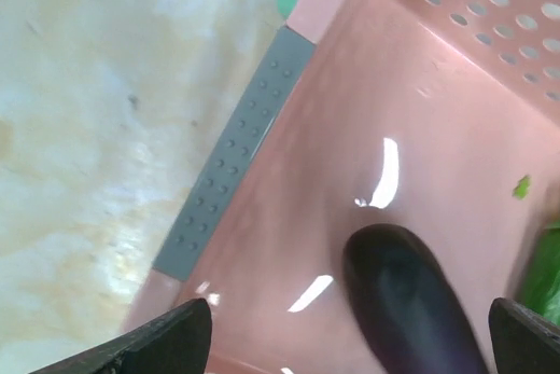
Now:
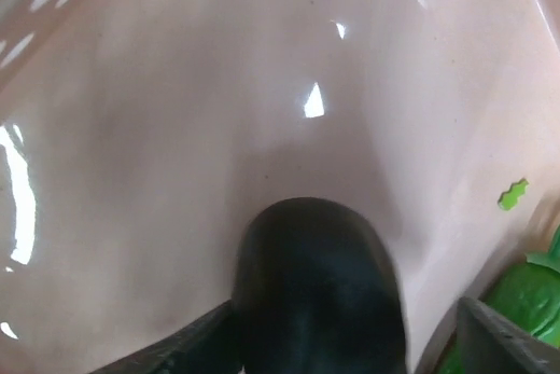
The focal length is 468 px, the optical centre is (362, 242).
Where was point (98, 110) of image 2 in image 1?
[271, 168]
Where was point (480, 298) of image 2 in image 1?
[522, 267]
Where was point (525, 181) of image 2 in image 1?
[528, 177]
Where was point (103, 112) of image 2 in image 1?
[273, 169]
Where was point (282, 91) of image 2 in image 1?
[360, 143]
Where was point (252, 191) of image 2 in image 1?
[352, 203]
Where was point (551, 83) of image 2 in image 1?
[524, 110]
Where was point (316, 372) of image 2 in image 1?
[403, 284]
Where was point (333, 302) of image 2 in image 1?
[406, 243]
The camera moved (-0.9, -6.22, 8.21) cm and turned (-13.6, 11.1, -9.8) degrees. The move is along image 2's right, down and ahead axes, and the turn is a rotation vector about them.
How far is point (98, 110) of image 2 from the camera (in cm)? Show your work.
Match in image 1: (271, 168)
Lens distortion: small
Corrected for the turn = (271, 168) rotated by (13.6, -11.1, 9.8) degrees = (187, 14)
Shift in y = 14 - 110 = -96 px
Pixels from centre = 14 - 242 = -228 px
Depth = (focal length × move down - pixels from centre × move ahead) / shift = (468 × (-6.22) - (-228) × 8.21) / (-96) = (-2910.96 - (-1871.88)) / (-96) = -1039.08 / (-96) = 10.8 cm
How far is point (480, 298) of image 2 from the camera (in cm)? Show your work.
Match in image 1: (522, 267)
Lens distortion: small
Corrected for the turn = (522, 267) rotated by (13.6, -11.1, 9.8) degrees = (430, 175)
Shift in y = 175 - 298 = -123 px
Pixels from centre = 175 - 242 = -67 px
Depth = (focal length × move down - pixels from centre × move ahead) / shift = (468 × (-6.22) - (-67) × 8.21) / (-123) = (-2910.96 - (-550.07)) / (-123) = -2360.89 / (-123) = 19.2 cm
